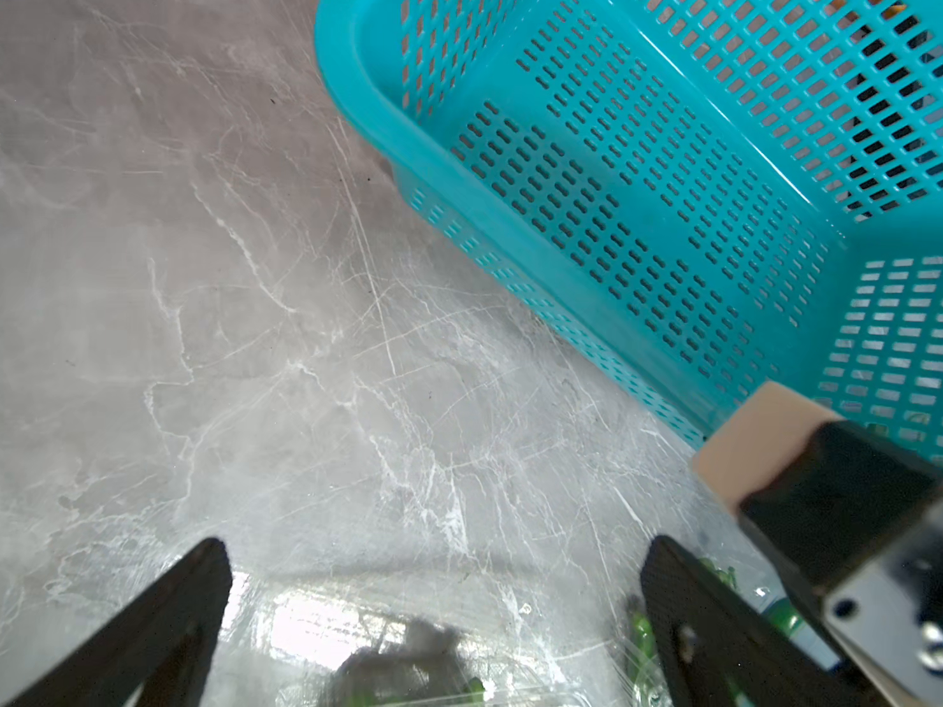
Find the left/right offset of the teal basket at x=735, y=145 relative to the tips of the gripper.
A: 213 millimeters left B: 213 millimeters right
B
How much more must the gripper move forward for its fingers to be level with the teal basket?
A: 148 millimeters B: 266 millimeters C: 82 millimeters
B
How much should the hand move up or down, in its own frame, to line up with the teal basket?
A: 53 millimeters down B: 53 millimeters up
B
